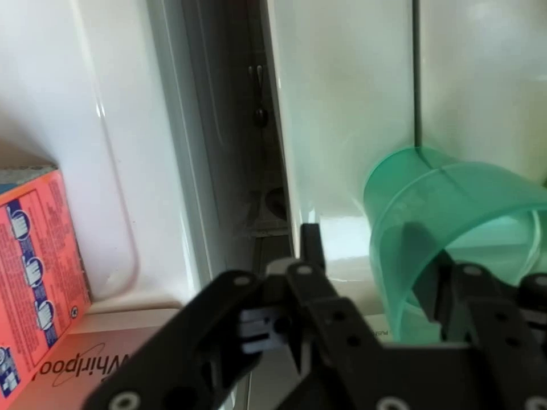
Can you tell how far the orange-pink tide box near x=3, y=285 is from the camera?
21.0 cm.

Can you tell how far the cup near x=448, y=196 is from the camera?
15.6 cm.

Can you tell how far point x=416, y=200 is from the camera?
17.3 cm.

